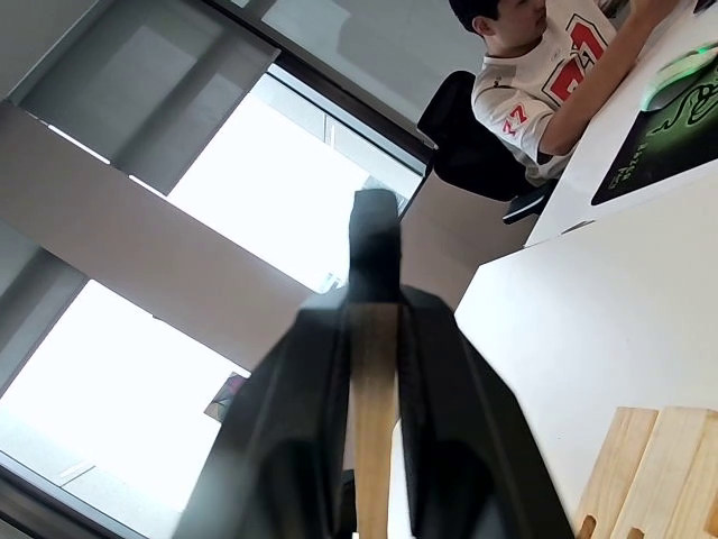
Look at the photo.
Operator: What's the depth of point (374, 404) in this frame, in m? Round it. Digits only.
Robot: 0.09
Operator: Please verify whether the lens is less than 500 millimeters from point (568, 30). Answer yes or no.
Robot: no
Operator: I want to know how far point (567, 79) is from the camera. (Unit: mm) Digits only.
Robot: 916
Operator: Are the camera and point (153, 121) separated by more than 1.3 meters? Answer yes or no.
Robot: yes
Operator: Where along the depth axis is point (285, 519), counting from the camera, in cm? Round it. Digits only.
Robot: 6
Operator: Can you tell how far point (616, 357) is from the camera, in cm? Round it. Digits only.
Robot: 35
